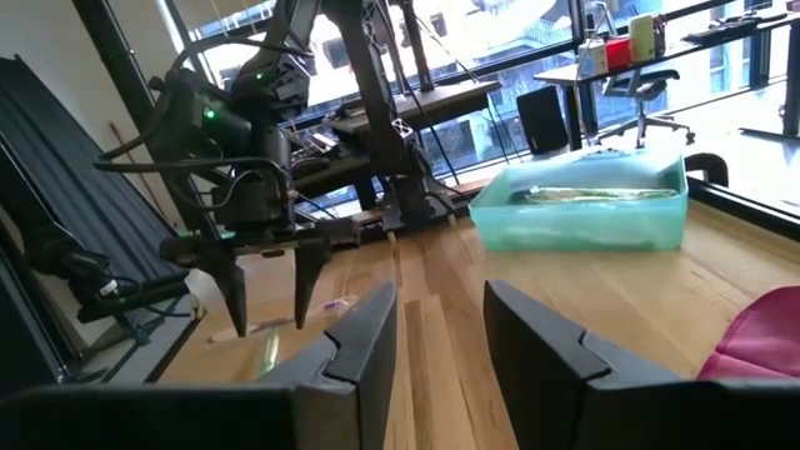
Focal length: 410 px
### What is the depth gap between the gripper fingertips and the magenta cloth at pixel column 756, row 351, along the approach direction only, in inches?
approximately 6.0 inches

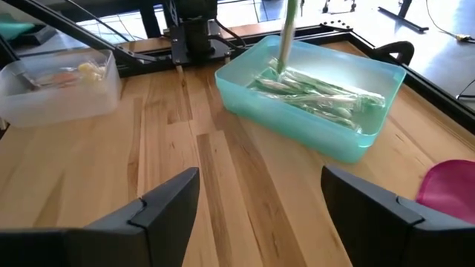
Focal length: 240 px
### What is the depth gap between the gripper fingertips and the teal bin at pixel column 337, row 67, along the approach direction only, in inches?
approximately 14.2 inches

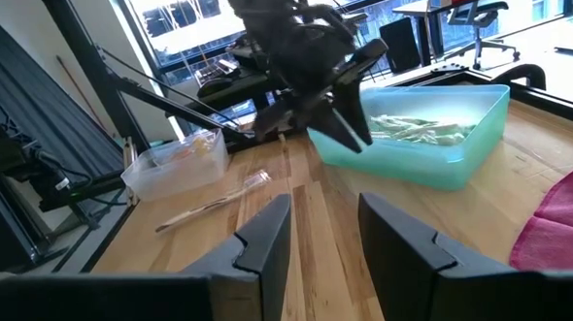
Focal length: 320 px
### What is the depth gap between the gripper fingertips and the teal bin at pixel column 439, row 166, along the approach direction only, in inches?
approximately 9.7 inches

